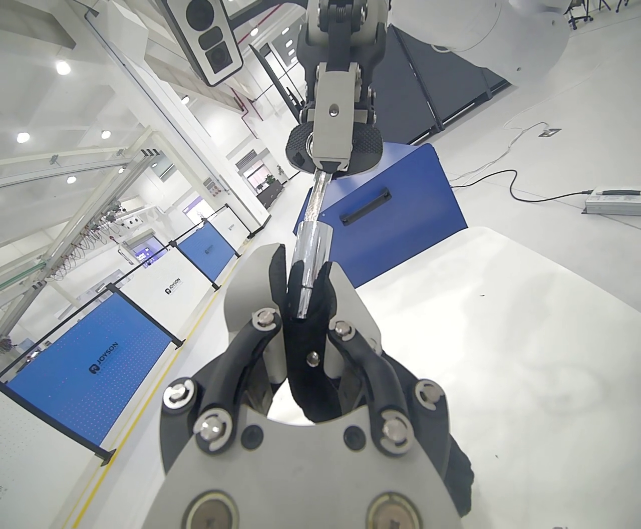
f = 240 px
- Now find how far the key at (316,199) is from the lock at (311,244). No need to be exact.
- 31 millimetres.
- Tell me the distance from the viewpoint to the lock at (311,244). No need to be exact.
- 124 millimetres.
- Can you tell how far the spot at pixel (355,347) is from the camera? No need to be exact.
- 84 millimetres.
- distance camera the key at (316,199)
No need to be exact.
- 138 millimetres.
- is the spot at pixel (244,355) more distant from the lens than the spot at pixel (72,381)
Write 1 for yes and 0 for no.
- 0
- When you look at this photo, can you tell me which of the two, the spot at pixel (235,380) or the spot at pixel (138,352), is positioned farther away from the camera that took it?
- The spot at pixel (138,352).
- How far is the spot at pixel (437,198) beyond the spot at pixel (514,363) as seen from the camera? No need to be exact.
- 303 millimetres.
